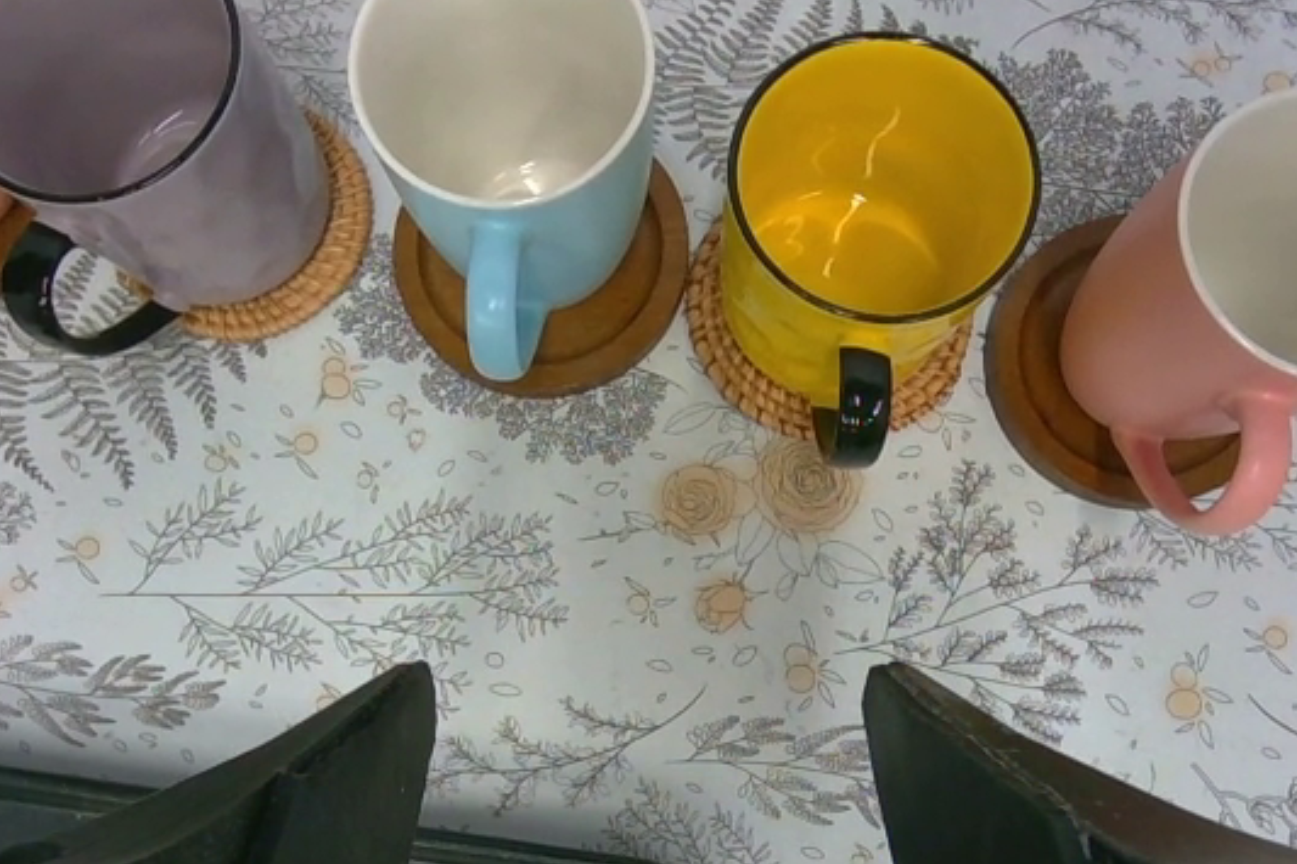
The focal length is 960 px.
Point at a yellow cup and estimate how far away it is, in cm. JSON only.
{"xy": [884, 161], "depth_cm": 32.0}
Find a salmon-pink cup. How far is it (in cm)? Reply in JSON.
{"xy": [1254, 295], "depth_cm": 29.8}
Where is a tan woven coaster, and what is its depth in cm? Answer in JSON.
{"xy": [738, 380], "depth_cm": 34.9}
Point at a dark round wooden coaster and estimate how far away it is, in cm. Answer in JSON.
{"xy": [599, 337], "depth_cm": 34.8}
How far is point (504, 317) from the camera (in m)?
0.252
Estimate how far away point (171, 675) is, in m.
0.342
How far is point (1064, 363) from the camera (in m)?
0.338
